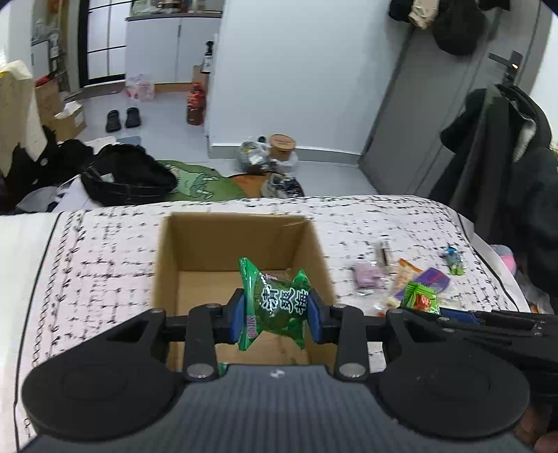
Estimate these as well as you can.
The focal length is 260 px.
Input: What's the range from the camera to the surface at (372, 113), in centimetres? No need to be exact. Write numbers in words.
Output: one hundred thirty-five centimetres
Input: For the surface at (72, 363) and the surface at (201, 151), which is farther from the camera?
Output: the surface at (201, 151)
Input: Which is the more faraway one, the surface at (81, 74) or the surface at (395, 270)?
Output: the surface at (81, 74)
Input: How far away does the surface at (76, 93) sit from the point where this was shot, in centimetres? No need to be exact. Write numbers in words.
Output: one hundred eighty-five centimetres
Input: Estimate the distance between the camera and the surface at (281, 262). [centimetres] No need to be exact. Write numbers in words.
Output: thirty-two centimetres
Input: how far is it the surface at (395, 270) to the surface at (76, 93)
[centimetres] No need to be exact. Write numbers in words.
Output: three hundred eighteen centimetres
